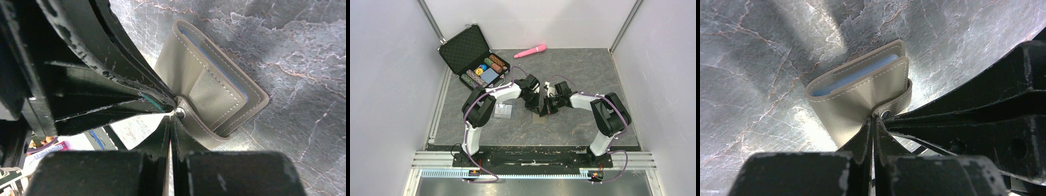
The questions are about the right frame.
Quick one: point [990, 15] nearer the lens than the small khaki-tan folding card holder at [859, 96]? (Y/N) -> N
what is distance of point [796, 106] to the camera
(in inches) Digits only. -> 4.9
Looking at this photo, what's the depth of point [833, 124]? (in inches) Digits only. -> 5.3
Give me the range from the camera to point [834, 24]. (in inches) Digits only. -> 4.0
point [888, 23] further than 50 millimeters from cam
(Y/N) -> Y
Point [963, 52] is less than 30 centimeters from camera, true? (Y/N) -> Y
